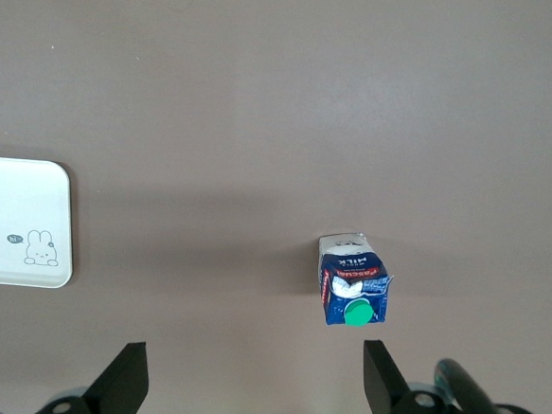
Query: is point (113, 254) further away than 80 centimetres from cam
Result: no
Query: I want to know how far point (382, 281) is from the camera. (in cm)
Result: About 44.6 centimetres from the camera.
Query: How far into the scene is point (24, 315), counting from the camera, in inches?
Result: Looks like 25.7 inches.
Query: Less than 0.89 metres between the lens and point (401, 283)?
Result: yes
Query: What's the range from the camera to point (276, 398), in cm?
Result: Point (276, 398) sits about 65.6 centimetres away.
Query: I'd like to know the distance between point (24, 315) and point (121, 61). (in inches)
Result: The distance is about 18.9 inches.
